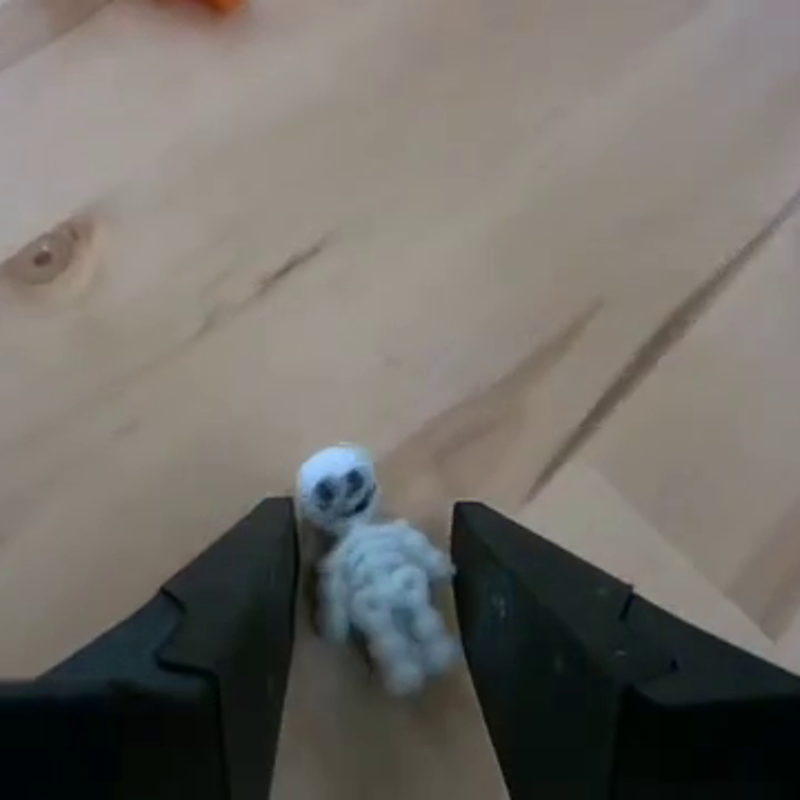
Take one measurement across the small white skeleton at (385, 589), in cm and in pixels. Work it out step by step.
Physical size: about 3.6 cm
Endpoints: (360, 447), (404, 697)
Size in pixels = sqrt((404 - 360)^2 + (697 - 447)^2) = 254 px
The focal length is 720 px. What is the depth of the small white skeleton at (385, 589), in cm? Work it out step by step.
Distance = focal length * physical size / size in pixels = 720 * 3.6 / 254 = 10.2 cm
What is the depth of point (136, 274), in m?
0.121
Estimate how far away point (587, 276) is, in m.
0.132
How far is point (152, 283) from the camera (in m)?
0.120
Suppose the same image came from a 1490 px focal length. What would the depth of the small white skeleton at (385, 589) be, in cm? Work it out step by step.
Distance = focal length * physical size / size in pixels = 1490 * 3.6 / 254 = 21.1 cm
